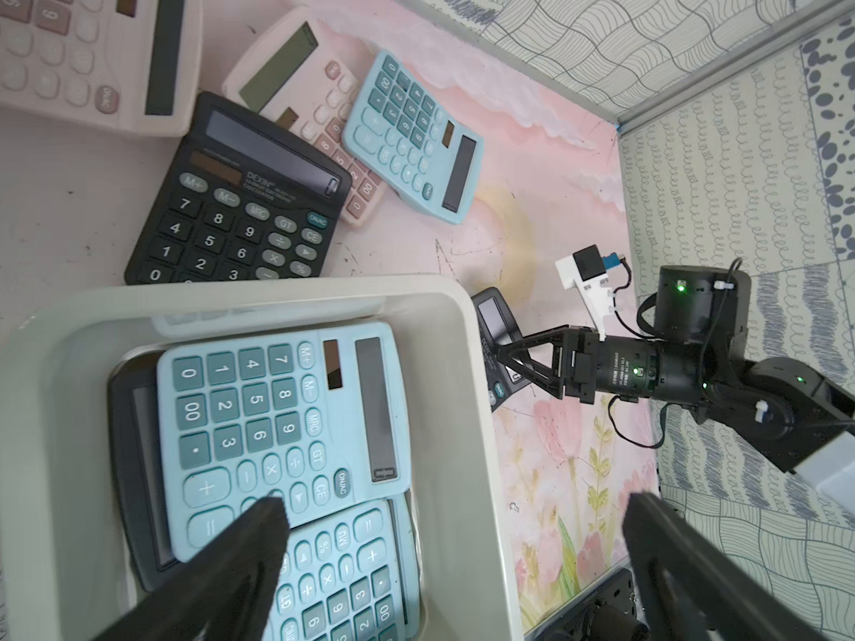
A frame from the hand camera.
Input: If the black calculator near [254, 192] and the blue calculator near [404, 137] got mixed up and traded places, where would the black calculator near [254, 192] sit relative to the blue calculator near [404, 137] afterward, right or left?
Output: right
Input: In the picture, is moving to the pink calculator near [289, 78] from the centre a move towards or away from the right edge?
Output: away from
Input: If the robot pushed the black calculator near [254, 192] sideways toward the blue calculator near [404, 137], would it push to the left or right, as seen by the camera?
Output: right
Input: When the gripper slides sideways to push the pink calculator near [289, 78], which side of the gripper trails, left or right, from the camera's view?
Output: right
